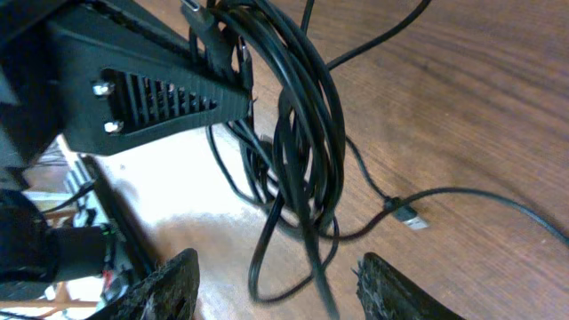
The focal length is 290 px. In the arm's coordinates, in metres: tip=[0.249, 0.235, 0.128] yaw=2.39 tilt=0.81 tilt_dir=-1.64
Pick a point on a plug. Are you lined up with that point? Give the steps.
Plug: pixel (405, 213)
Where the gripper would land, going straight down: (389, 235)
Offset right in the image: about 0.013 m
Offset up in the image: about 0.015 m
Image right, in the arm's axes = (cos(yaw), sin(yaw)) = (cos(2.39), sin(2.39)) = (-0.731, 0.683)
Image up, in the arm's axes = (-sin(yaw), cos(yaw)) = (-0.683, -0.731)
Move = offset right * image right + offset up * image up = 0.013 * (-0.731, 0.683) + 0.015 * (-0.683, -0.731) = (-0.020, -0.002) m
Goal = tip + move = (0.249, 0.235) + (-0.020, -0.002) = (0.229, 0.233) m
Distance to move = sqrt((-0.020)^2 + (-0.002)^2) = 0.02010 m
Lined up (within 0.02 m)? 0.02010 >= 0.02, so no
